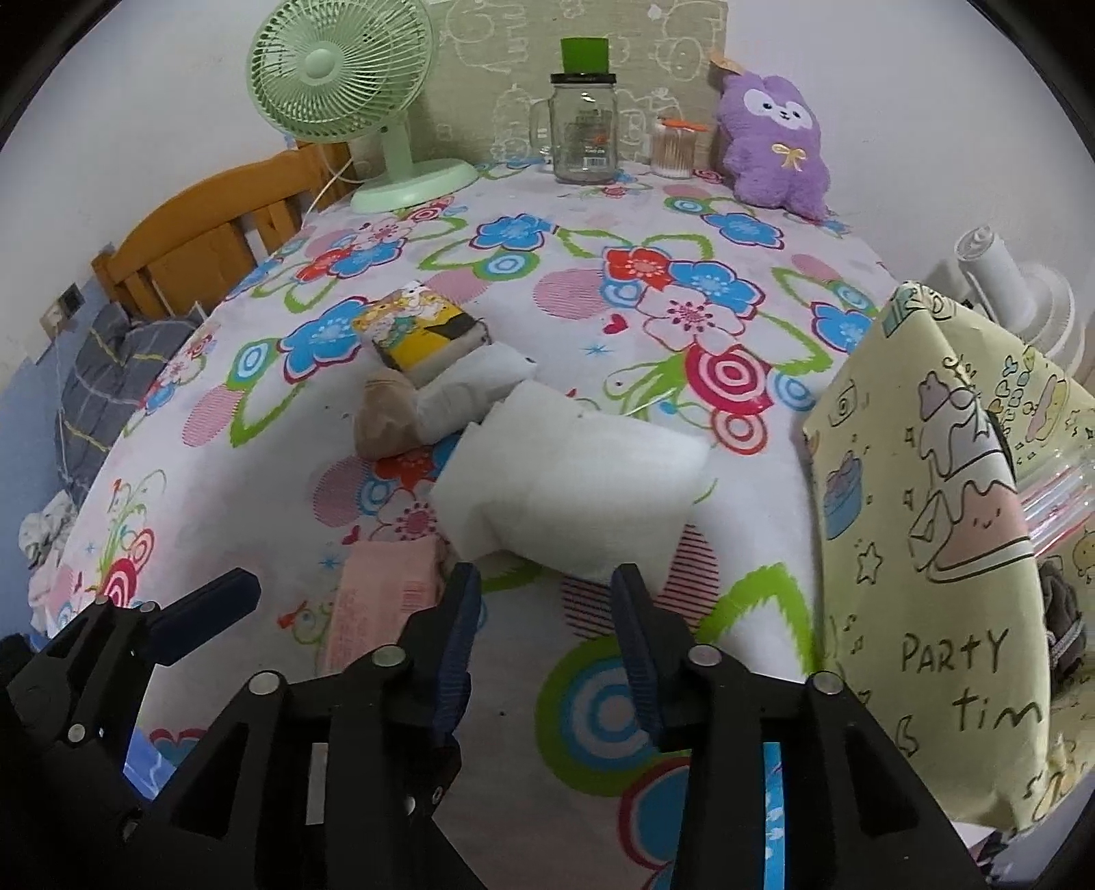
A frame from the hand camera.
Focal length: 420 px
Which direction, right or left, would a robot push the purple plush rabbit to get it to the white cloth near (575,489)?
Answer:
left
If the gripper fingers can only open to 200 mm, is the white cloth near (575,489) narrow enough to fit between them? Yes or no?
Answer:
yes
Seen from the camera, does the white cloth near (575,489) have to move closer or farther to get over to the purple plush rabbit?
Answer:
farther
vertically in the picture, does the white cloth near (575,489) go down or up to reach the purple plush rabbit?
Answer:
up
